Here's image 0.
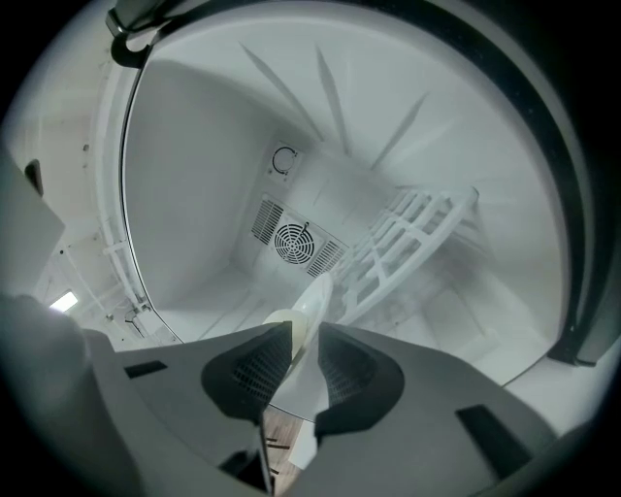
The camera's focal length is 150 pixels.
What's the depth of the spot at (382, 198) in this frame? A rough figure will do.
0.20 metres

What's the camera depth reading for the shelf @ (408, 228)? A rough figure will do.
0.09 metres

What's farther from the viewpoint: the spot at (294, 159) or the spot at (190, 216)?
the spot at (294, 159)

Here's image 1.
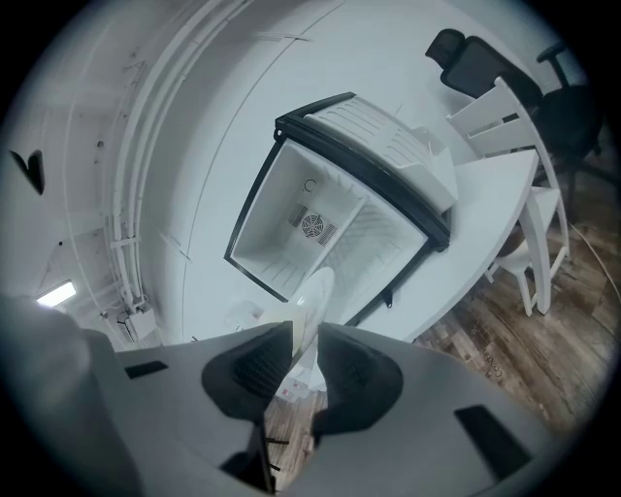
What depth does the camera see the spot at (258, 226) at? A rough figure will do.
0.47 metres

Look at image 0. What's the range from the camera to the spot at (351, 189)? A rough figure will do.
0.21 metres

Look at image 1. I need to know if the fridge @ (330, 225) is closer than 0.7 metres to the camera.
yes

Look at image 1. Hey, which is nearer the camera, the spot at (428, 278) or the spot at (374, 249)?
the spot at (428, 278)

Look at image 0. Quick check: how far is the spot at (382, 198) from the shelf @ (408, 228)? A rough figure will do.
0.14 metres

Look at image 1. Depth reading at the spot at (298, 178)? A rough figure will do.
0.48 metres

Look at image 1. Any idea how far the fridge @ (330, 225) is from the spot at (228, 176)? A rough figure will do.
1.01 metres

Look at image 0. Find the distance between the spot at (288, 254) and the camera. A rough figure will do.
0.28 metres

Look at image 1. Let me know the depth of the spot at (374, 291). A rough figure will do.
0.36 metres

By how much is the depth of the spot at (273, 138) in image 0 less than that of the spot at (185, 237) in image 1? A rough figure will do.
1.12 metres

